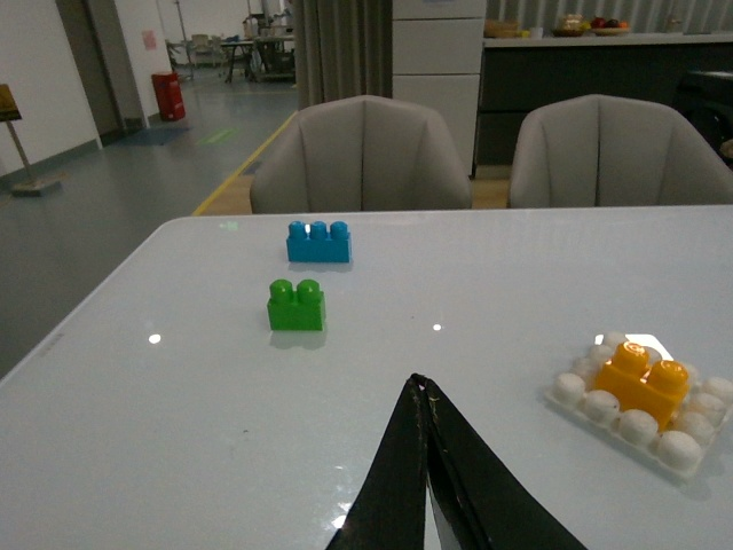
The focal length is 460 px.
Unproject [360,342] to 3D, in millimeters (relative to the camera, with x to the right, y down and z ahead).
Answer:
(-7, 71, 539)

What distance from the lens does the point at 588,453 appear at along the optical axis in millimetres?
389

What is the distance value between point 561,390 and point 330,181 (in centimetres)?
75.9

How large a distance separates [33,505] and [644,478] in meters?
0.50

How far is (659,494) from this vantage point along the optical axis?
354 millimetres

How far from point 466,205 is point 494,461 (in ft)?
3.07

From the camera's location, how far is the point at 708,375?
0.47 meters

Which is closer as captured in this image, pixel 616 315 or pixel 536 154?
pixel 616 315

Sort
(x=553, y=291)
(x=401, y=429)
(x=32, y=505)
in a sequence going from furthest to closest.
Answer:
(x=553, y=291) > (x=32, y=505) > (x=401, y=429)

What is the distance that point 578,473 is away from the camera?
14.64 inches

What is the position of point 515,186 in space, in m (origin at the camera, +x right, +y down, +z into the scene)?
(0.311, -0.198, 0.948)

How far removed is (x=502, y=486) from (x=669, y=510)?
0.38 meters

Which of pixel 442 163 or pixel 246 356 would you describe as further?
pixel 442 163

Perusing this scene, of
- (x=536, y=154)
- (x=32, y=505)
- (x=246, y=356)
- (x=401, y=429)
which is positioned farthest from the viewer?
(x=536, y=154)

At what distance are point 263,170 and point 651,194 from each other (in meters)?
0.86

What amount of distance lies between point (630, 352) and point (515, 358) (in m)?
0.12

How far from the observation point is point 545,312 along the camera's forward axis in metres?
0.58

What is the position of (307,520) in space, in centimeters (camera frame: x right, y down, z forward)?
(-4.5, 18.3, 34.8)

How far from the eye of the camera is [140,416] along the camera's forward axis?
45.1 cm

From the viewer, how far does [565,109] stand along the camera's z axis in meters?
0.99

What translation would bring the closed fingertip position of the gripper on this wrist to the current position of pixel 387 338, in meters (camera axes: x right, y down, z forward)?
(0.017, 0.046, 0.443)

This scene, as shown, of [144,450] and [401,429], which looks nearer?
[401,429]

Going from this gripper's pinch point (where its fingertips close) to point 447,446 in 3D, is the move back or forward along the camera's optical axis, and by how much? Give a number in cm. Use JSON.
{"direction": "back", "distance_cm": 2.5}

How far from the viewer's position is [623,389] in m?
0.41

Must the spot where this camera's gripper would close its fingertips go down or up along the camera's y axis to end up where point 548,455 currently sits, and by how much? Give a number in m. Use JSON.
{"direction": "down", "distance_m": 0.127}

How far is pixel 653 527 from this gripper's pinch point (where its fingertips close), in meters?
0.35

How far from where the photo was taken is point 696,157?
952mm
